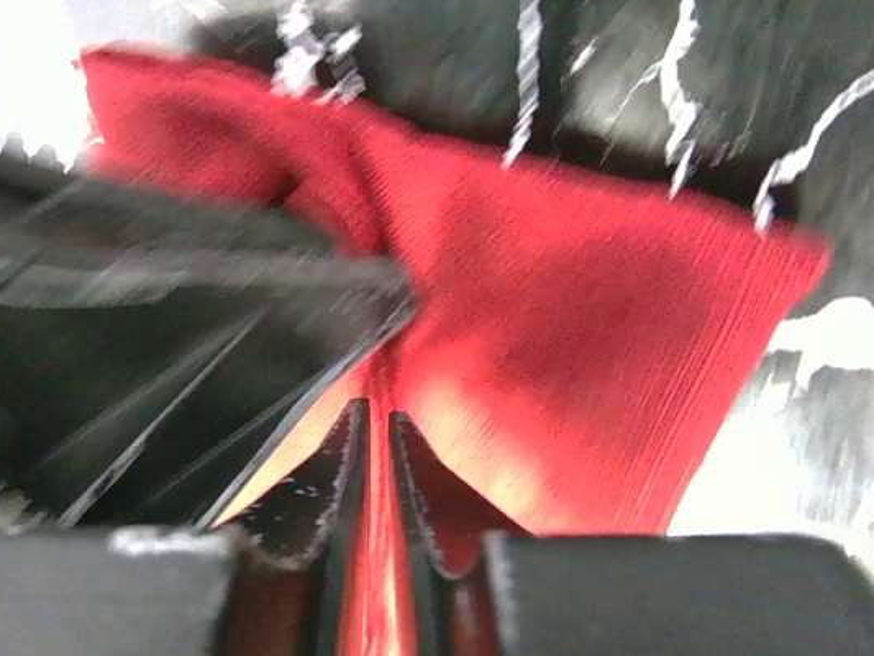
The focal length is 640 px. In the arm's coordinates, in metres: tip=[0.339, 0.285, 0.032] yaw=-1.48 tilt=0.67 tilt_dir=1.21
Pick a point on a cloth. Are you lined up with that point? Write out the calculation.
Cloth: at (581, 348)
Where the gripper would land if lowered vertically: (402, 392)
Gap right in the image ≈ 0.040 m
Gap up in the image ≈ 0.028 m
Image right, in the arm's axes = (cos(yaw), sin(yaw)) = (cos(-1.48), sin(-1.48)) = (0.091, -0.996)
Image up, in the arm's axes = (-sin(yaw), cos(yaw)) = (0.996, 0.091)
Move = gap right * image right + gap up * image up = 0.040 * (0.091, -0.996) + 0.028 * (0.996, 0.091) = (0.032, -0.037) m
Goal = tip + move = (0.339, 0.285) + (0.032, -0.037) = (0.371, 0.248) m
Length of the move = sqrt(0.032^2 + (-0.037)^2) = 0.049 m
Lined up (within 0.02 m)? 0.049 >= 0.02, so no
